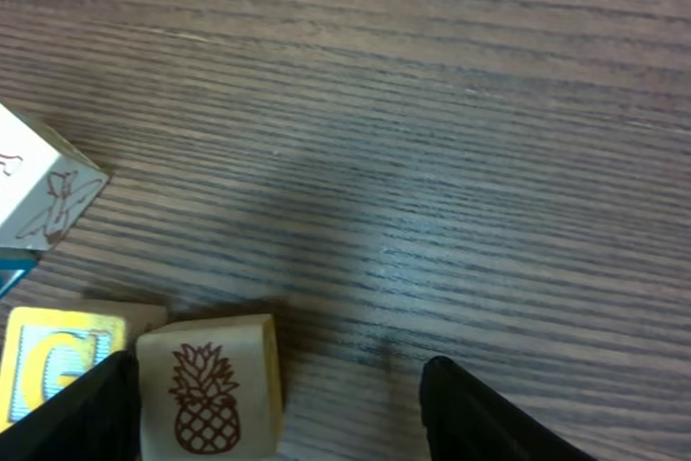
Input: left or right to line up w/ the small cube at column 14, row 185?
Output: Left.
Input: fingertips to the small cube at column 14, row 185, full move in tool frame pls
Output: Left 7.0 cm, then up 3.4 cm, then forward 3.0 cm.
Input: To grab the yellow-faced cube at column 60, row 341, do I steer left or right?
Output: Left.
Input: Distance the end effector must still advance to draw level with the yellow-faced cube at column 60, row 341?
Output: 0.9 cm.
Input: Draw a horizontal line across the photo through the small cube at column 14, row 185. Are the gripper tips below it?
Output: Yes.
